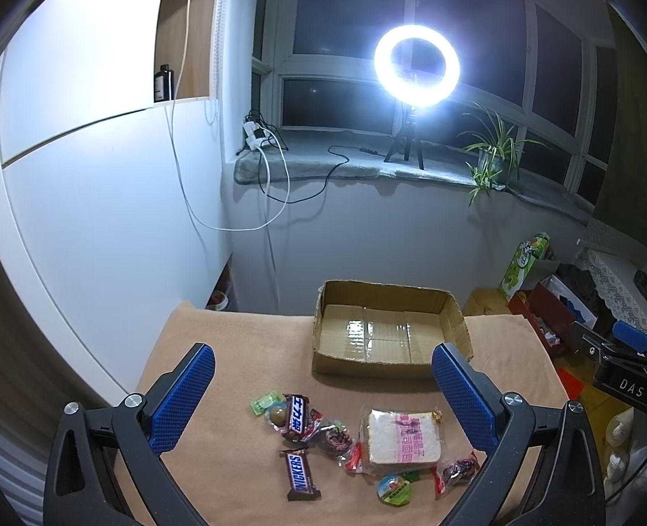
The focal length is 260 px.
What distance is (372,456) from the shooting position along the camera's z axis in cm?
24.3

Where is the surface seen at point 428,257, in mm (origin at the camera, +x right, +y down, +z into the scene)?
(377, -20, 874)

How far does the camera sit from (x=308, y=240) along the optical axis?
2.772 feet

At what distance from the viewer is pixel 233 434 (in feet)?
0.937

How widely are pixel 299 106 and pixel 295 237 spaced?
34.94 inches

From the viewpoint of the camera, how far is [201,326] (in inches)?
17.24

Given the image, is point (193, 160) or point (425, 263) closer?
point (193, 160)

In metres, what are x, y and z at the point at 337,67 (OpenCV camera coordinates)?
(0.073, -1.048, 1.099)

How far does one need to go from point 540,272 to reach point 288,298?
40.52 inches

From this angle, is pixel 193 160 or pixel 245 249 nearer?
pixel 193 160

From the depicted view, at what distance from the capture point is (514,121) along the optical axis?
115.3cm

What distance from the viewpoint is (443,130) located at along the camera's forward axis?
50.28 inches

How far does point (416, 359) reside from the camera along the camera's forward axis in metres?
0.399

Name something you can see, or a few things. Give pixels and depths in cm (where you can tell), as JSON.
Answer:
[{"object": "cardboard box", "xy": [384, 327], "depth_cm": 46.3}, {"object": "dark wrapped snack", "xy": [335, 438], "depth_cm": 27.3}, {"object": "bagged bread slice", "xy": [403, 437], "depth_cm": 26.3}, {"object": "round brown sweet", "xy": [278, 416], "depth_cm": 30.7}, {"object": "green jelly cup", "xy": [395, 489]}]

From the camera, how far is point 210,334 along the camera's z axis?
427mm

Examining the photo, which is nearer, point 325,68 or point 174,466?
point 174,466

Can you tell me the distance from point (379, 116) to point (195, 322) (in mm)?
1377

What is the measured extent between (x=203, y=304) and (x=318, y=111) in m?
1.183
